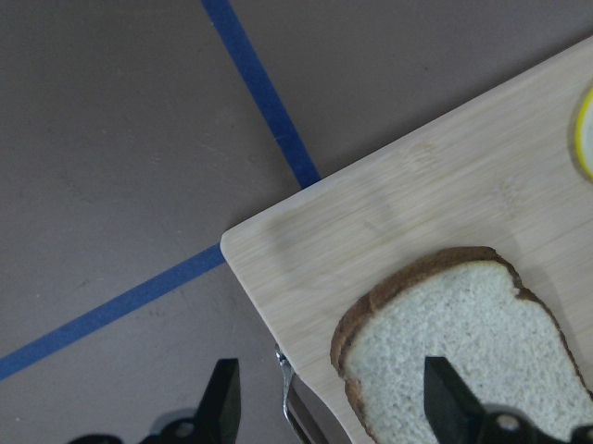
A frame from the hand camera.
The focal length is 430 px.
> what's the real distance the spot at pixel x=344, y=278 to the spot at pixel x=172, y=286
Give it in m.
0.081
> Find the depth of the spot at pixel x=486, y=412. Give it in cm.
11.5
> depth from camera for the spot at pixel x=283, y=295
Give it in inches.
7.6
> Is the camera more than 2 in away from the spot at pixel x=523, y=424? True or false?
true
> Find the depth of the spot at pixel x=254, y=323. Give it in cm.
21.3
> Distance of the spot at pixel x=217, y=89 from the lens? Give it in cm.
18.1
